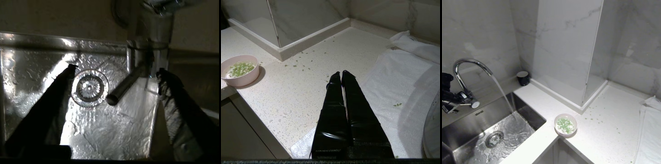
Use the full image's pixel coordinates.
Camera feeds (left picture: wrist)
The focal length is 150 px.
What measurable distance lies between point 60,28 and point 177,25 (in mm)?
184

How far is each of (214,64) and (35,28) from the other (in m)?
0.36

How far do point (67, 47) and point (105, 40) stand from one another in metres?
0.20

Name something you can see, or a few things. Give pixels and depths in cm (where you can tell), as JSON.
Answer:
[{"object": "drain", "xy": [90, 87], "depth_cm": 43.3}, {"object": "lever handle", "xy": [124, 85]}]

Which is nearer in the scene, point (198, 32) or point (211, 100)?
point (198, 32)

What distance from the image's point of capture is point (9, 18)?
0.17m

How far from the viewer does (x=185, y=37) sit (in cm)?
26.0

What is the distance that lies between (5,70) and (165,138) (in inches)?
19.79

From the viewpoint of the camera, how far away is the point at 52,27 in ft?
0.61

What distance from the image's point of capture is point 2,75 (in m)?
0.35

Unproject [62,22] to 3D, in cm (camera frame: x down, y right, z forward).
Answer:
(-7.6, -6.1, 18.8)

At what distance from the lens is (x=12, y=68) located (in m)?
0.35

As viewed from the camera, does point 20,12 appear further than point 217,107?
No

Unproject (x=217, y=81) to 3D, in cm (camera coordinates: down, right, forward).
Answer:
(-0.2, 23.6, 34.1)

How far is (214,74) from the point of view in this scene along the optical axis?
1.129 ft

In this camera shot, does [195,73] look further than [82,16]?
Yes

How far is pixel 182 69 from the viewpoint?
0.41 meters

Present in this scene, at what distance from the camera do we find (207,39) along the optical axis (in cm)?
27.6
